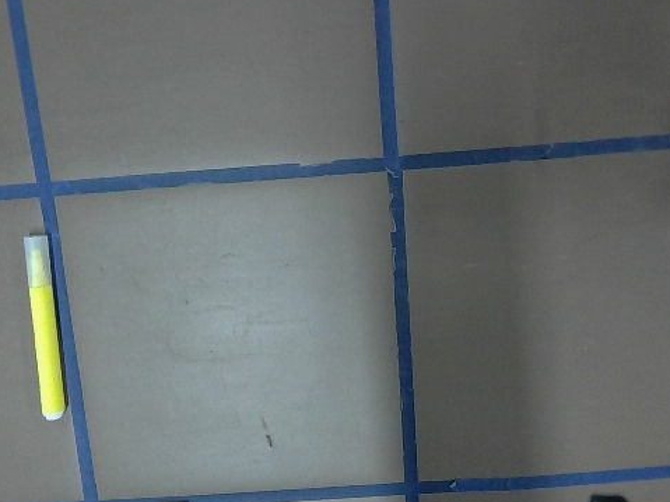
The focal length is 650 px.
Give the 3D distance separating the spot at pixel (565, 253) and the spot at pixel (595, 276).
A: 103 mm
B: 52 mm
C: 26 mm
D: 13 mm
C
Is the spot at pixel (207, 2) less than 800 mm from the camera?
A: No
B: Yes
B
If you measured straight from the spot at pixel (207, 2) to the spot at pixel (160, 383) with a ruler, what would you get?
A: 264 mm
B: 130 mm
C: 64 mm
A
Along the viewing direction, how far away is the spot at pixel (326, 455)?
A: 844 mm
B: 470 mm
B
